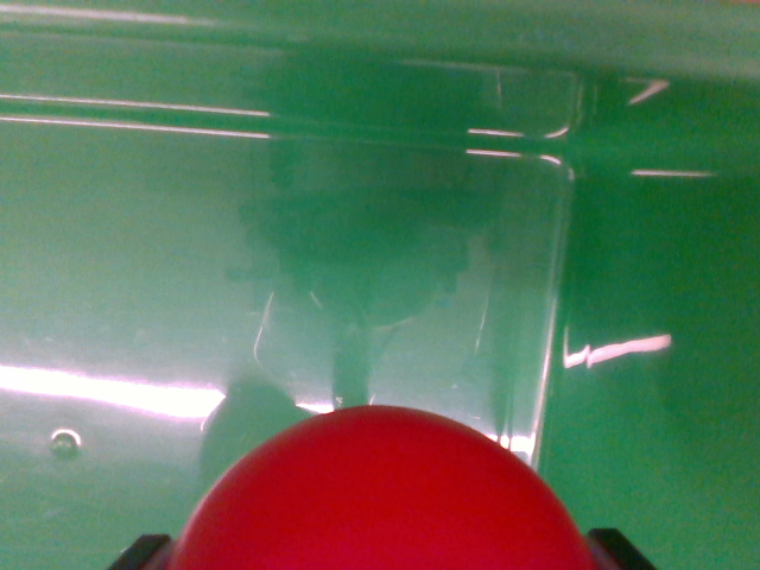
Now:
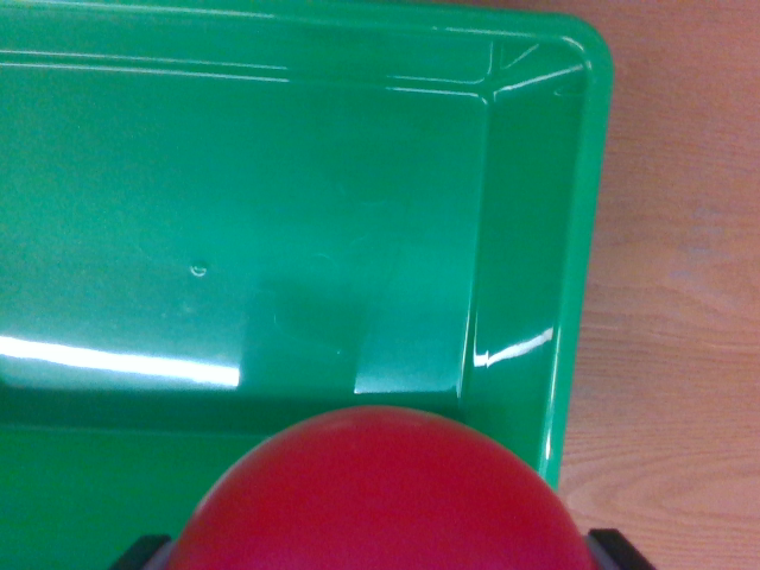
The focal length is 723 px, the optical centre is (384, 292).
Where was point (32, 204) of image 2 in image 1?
out of view
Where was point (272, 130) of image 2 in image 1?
[185, 217]
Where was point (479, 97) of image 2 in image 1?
[556, 162]
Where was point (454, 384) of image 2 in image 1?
out of view
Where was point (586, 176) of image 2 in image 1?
out of view
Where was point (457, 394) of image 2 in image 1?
out of view
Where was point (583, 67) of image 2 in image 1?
out of view
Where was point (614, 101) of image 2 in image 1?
out of view
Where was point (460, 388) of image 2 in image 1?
out of view
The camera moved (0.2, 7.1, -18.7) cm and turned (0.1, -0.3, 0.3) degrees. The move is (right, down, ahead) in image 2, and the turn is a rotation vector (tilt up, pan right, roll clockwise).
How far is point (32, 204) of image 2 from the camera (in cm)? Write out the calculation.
Match in image 1: out of view, so can't triangulate
Estimated depth ≈ 43.4 cm
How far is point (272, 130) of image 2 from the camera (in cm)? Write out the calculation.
Match in image 1: (185, 217)
Lens distortion: small
Corrected for the turn = (185, 217) rotated by (-0.1, 0.3, -0.3) degrees = (189, 219)
Shift in y = 219 - 130 = 89 px
Pixels from centre = 219 - 292 = -73 px
Depth = (focal length × move down - pixels from centre × move ahead) / shift = (723 × 7.1 - (-73) × (-18.7)) / 89 = (5133.3 - 1365.1) / 89 = 3768.2 / 89 = 42.3 cm
